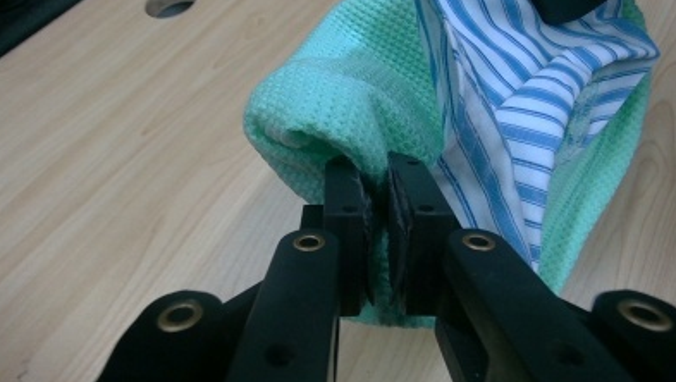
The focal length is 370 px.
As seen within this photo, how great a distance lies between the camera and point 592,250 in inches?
7.77

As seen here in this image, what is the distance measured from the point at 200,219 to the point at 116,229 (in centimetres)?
5.5

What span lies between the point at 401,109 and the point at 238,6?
284 millimetres

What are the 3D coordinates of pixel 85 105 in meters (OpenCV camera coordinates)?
(-0.198, -0.067, 0.295)

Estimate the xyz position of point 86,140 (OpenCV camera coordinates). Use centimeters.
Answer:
(-18.5, -3.7, 27.7)

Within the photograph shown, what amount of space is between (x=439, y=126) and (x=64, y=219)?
0.809 feet

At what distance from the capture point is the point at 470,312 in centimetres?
6.2

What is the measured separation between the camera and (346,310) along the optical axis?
0.275 feet

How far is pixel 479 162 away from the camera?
11.3 centimetres

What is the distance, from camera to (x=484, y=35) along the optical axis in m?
0.14

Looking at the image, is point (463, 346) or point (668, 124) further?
point (668, 124)

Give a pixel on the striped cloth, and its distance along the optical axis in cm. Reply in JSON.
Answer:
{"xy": [532, 95], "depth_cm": 12.3}

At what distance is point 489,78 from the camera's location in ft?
0.43

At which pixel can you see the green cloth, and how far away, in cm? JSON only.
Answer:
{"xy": [351, 95], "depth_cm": 10.1}

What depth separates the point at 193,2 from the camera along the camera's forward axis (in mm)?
362

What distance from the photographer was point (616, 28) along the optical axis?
0.491 ft

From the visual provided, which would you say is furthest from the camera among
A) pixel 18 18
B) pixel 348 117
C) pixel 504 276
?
pixel 18 18

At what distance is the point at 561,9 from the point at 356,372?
0.571 feet

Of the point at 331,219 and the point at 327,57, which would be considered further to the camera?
the point at 327,57
